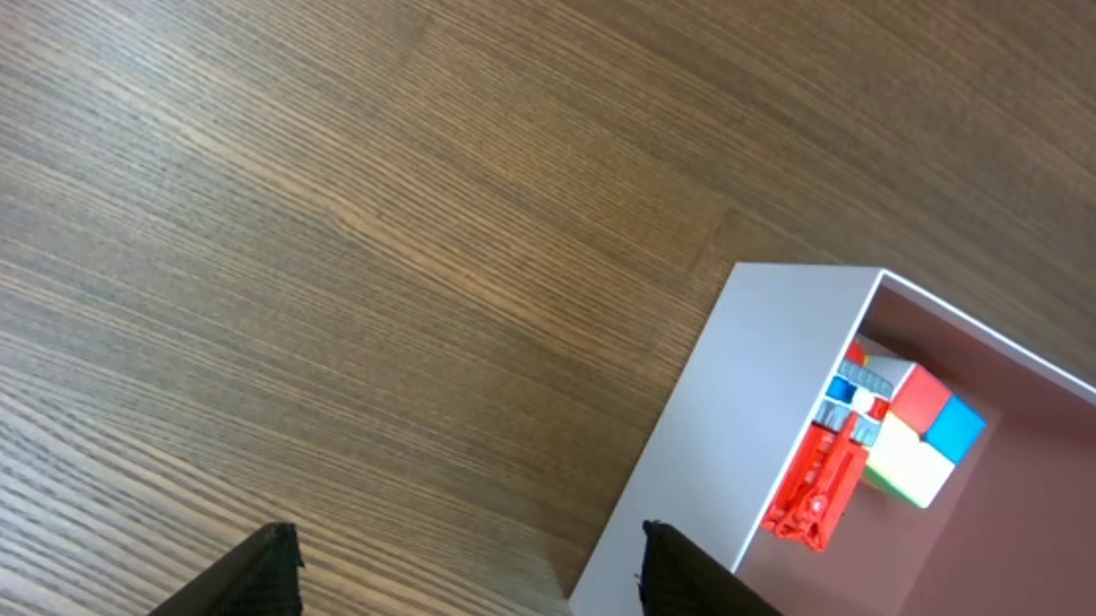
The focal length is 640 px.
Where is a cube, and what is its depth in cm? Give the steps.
Location: (959, 424)
Endpoints: (940, 450), (971, 409)
Span in pixels = √((971 − 940)² + (450 − 409)²) = 51 px
Actual span ≈ 2.4 cm
Depth = focal length × actual span ÷ span in pixels = 640 × 2.4 ÷ 51 = 30.1 cm
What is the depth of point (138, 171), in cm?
26.1
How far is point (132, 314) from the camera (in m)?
0.267
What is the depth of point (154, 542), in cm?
28.0
